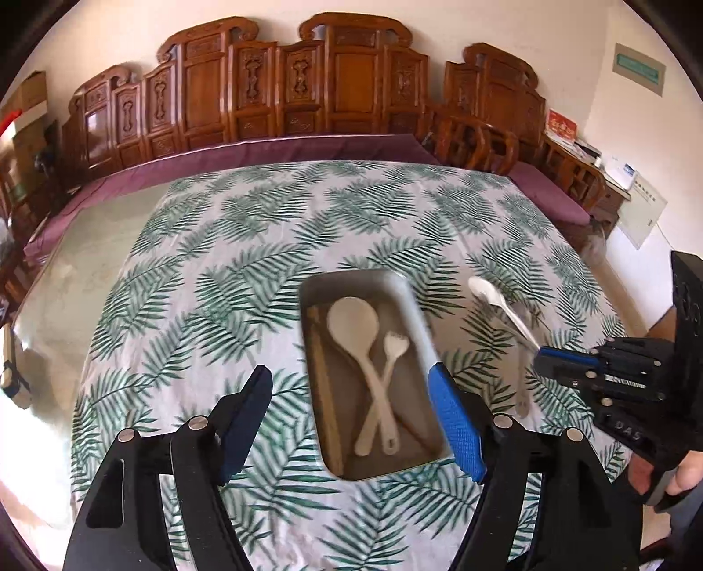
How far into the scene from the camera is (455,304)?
0.353 meters

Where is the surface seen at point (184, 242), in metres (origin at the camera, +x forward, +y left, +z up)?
(0.396, 0.288, 0.097)

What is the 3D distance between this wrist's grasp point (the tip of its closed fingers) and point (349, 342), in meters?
0.154

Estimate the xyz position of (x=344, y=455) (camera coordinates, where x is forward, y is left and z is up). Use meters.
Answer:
(0.225, 0.006, -0.148)

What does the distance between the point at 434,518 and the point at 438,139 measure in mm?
1203

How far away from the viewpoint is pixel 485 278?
0.390m

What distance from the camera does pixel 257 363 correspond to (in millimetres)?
280

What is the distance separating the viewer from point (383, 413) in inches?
10.06

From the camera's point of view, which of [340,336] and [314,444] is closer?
[314,444]

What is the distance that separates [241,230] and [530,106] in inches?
66.67

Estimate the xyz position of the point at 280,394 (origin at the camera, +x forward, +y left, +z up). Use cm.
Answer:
(26.0, 7.2, -9.9)

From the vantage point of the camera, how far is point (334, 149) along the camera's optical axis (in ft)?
3.104

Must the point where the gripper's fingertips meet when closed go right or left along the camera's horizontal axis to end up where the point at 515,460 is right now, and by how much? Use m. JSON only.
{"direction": "right", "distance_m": 0.047}

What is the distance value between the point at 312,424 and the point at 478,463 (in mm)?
207

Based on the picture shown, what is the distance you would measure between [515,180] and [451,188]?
59.2cm

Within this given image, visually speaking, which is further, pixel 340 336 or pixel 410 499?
pixel 340 336

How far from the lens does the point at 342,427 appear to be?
24.2 cm

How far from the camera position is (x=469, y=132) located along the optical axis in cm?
76.5

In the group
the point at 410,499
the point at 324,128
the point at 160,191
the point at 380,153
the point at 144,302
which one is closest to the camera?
the point at 410,499

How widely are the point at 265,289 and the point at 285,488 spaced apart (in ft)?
0.795

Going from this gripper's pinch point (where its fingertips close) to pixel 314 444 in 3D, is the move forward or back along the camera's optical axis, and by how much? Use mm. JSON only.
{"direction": "forward", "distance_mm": 101}

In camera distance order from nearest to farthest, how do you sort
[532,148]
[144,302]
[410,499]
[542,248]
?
[410,499] < [144,302] < [542,248] < [532,148]

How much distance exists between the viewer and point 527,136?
3.688 feet

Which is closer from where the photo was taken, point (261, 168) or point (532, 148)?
point (261, 168)

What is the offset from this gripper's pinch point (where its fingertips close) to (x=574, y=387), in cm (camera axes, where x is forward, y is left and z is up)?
(0.1, -15.4, -2.6)

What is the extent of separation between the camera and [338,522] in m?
0.183

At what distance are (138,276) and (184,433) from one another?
414mm
